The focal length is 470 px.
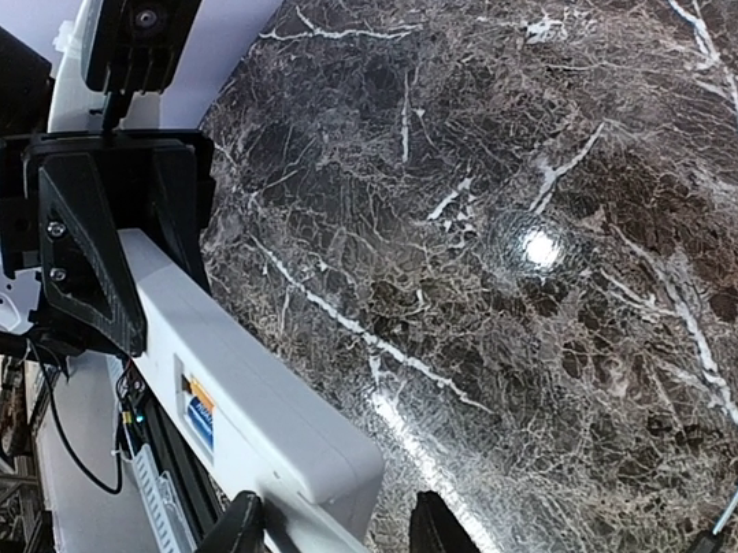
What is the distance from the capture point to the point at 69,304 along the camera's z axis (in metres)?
0.16

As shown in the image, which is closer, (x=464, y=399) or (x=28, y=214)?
(x=28, y=214)

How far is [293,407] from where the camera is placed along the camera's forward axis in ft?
0.31

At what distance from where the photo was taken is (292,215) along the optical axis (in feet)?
1.31

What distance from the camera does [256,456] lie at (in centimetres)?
8.9

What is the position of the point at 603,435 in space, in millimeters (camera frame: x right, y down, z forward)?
(118, 79, 206)

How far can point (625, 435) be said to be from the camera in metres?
0.20

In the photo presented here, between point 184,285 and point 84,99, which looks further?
point 84,99

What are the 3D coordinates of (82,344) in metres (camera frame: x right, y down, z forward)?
(-0.324, 0.078, 0.461)

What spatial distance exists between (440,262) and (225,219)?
0.878 feet

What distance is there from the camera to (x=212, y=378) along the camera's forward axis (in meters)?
0.10

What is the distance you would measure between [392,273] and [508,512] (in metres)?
0.17

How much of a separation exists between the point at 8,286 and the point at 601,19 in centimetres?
57.6

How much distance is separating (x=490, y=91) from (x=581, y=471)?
24.6 centimetres

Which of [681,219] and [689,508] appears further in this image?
[681,219]

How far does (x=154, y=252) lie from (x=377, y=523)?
8.64 inches

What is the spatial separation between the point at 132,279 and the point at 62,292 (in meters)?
0.05

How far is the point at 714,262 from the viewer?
0.627 feet

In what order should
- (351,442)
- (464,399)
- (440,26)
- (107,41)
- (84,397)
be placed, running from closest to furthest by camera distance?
(351,442), (107,41), (464,399), (440,26), (84,397)

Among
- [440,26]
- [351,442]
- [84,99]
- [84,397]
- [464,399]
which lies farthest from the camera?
[84,397]

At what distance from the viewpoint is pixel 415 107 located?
13.50 inches

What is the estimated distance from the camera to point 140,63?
0.14m

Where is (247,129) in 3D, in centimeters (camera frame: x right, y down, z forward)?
(-13.5, -16.6, 49.7)
